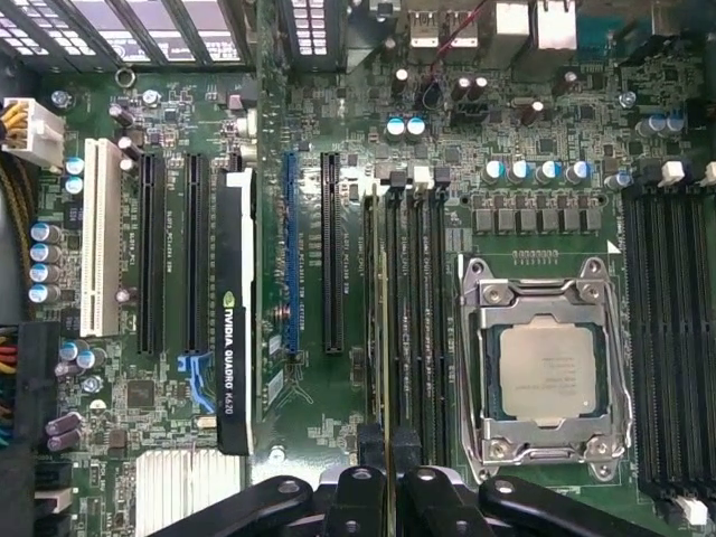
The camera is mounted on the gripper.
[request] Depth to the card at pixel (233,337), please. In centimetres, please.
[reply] 13.3 centimetres
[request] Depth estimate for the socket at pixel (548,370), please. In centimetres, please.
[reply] 19.7 centimetres
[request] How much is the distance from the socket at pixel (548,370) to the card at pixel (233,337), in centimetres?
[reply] 14.1 centimetres
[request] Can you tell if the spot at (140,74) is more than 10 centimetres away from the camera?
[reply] yep
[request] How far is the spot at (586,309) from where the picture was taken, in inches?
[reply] 7.9 inches
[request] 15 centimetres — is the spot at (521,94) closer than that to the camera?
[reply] nope
